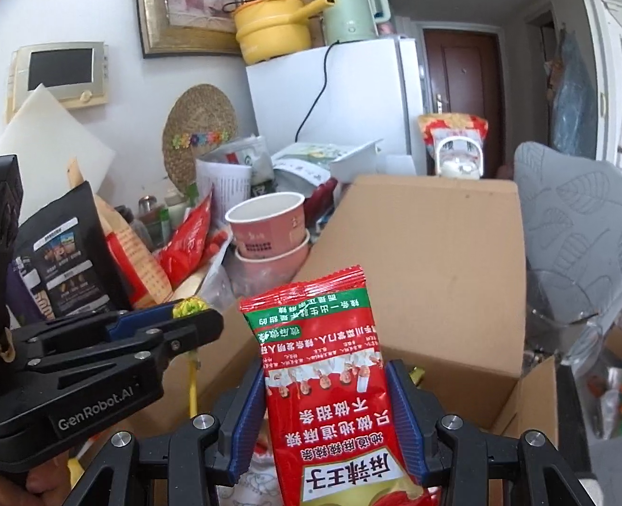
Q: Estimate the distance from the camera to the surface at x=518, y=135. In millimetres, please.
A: 2377 mm
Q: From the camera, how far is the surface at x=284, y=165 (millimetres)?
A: 525 mm
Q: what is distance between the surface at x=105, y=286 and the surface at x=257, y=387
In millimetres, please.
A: 301 mm
